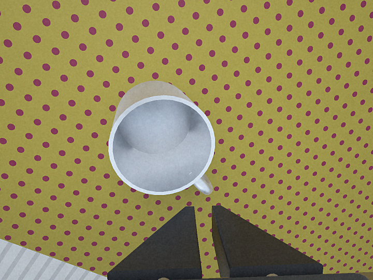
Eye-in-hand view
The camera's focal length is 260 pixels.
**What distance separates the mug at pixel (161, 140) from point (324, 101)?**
0.198 m

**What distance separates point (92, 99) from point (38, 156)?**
0.082 m

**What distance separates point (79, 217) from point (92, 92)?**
0.145 m

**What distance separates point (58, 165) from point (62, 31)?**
0.131 m

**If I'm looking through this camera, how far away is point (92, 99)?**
0.255 m

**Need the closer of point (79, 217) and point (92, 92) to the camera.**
Point (92, 92)

